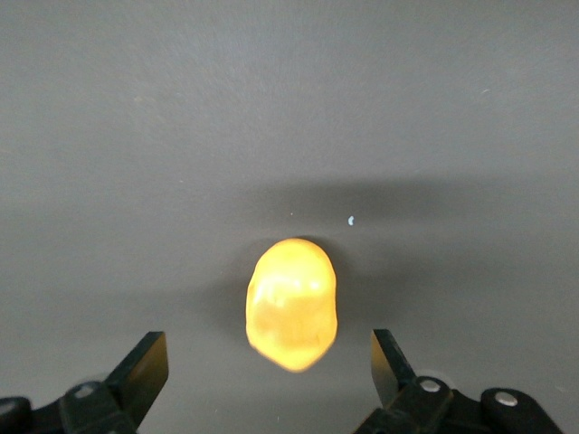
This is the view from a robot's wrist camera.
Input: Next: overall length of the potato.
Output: ~8.7 cm
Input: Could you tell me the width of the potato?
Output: ~5.7 cm
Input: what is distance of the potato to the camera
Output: ~21.3 cm
